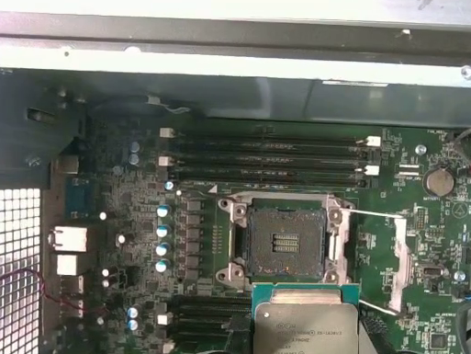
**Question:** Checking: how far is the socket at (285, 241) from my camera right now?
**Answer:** Approx. 27.5 cm

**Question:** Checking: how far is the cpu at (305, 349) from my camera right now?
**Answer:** Approx. 14.5 cm

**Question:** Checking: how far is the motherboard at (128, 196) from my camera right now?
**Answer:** Approx. 27.7 cm

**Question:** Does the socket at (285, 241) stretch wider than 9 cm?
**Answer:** No

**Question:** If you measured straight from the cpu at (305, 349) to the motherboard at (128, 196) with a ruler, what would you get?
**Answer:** Approx. 19.3 cm

